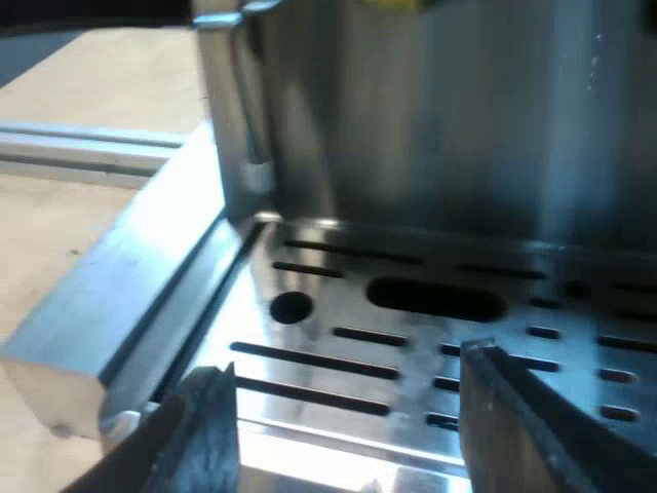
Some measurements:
Is the tray at <339, 359> or is the spot at pixel <508, 441> the farther one from the camera?
The tray at <339, 359>.

By how much does the camera's distance to the spot at pixel <311, 168> exceed its distance to the spot at pixel <630, 19>? Say it as you would aloud.
Three inches.

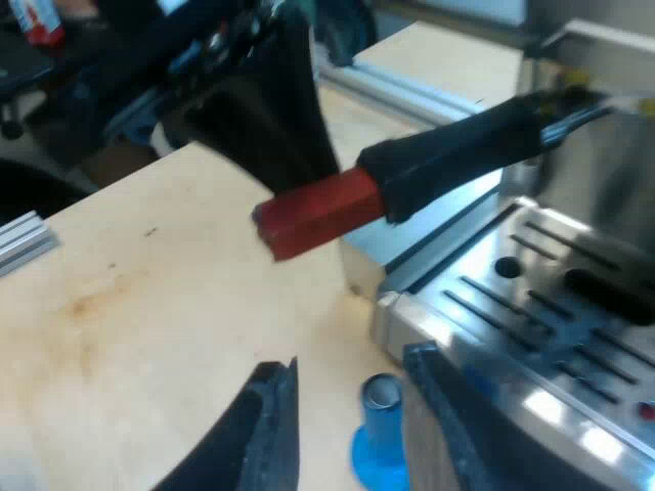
Is the wooden table at <154, 307> or is the spot at pixel <49, 189> the farther one from the camera?
The spot at pixel <49, 189>.

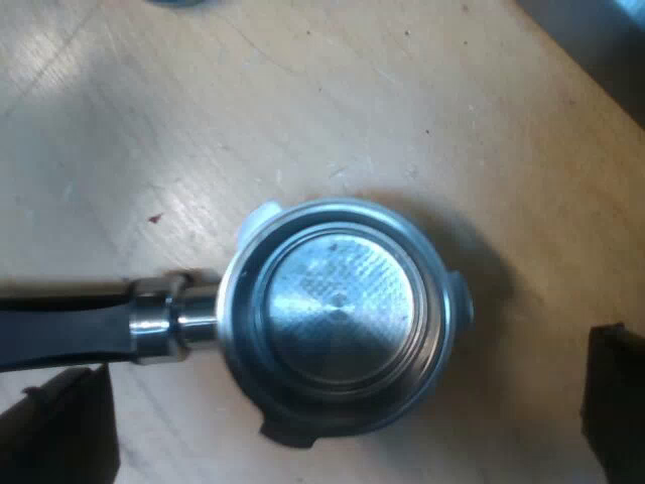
Is the spot at pixel <432, 183> or is the spot at pixel <89, 433> the farther one from the camera?
The spot at pixel <432, 183>.

